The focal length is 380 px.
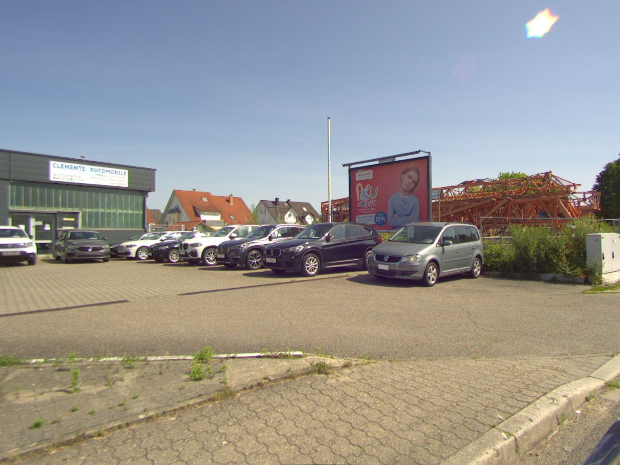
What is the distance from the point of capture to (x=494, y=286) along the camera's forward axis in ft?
31.9

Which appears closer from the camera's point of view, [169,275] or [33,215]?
[169,275]

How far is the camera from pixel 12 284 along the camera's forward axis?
10.0 meters

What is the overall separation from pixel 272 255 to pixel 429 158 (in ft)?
22.2

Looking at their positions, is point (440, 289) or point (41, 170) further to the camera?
point (41, 170)

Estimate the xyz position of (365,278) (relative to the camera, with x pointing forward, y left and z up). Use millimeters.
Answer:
(10534, -1538, -1213)

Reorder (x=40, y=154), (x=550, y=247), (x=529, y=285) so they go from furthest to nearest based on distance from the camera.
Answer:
(x=40, y=154) > (x=550, y=247) > (x=529, y=285)

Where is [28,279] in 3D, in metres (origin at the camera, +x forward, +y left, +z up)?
(10.96, 7.82, -1.25)

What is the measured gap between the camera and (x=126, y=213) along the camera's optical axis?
24.2 m

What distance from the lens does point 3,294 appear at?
8339 millimetres

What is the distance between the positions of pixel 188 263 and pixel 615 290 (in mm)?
14282

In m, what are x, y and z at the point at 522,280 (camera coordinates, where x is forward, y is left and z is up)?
(10.76, -6.04, -1.31)

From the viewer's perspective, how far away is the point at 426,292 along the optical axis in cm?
859

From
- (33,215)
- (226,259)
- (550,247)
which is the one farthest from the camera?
(33,215)

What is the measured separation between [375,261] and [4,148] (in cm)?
2000

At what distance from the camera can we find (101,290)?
874 centimetres

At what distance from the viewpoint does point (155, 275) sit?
11.5 metres

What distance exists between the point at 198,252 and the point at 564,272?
12.5 metres

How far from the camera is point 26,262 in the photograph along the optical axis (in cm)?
1688

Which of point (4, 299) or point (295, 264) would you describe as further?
point (295, 264)

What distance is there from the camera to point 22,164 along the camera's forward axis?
20129 millimetres

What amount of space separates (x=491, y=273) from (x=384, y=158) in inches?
230

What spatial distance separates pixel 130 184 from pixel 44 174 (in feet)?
14.6
